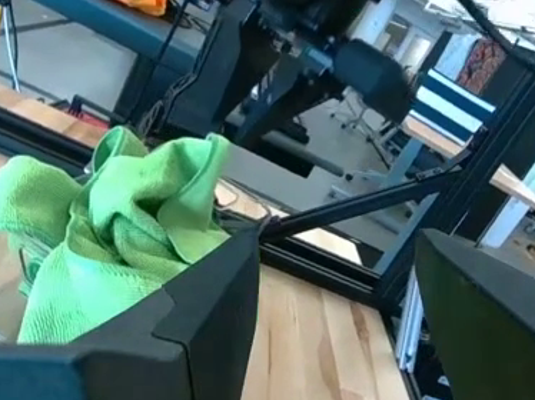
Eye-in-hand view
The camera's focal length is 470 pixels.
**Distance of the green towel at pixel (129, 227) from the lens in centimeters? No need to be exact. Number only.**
30

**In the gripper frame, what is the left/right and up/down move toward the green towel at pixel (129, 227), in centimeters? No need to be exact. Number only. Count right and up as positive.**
-12, -9

